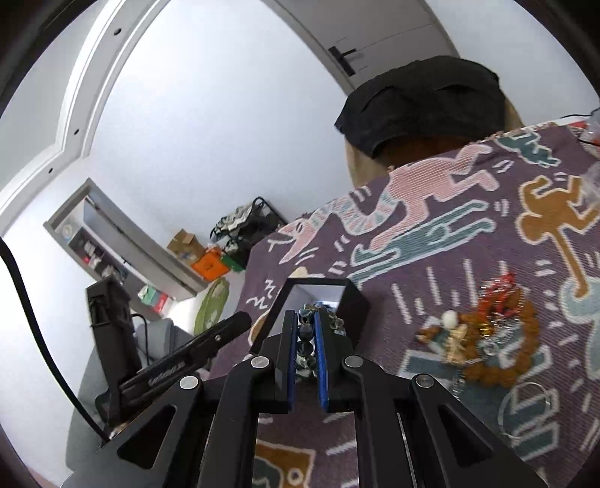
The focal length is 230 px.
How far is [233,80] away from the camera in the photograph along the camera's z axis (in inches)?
46.52

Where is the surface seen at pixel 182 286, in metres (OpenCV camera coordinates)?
(-1.572, 0.362, 2.691)

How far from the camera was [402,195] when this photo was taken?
1.159ft

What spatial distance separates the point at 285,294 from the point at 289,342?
21.5 cm

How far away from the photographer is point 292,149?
155.4cm

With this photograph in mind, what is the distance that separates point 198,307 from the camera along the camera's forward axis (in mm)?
2462

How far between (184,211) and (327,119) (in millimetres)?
1617

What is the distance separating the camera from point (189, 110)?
1343 mm

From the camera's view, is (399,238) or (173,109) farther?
(173,109)

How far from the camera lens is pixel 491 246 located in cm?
20.2

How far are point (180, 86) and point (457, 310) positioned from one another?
198.8cm

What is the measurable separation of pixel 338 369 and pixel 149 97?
2.17 m

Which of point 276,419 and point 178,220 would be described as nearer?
point 276,419

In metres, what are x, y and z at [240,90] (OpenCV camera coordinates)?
(-0.435, -1.152, 1.241)

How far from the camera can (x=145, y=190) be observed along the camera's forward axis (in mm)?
1918

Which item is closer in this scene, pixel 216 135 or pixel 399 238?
pixel 399 238

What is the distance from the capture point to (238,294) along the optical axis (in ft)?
6.69
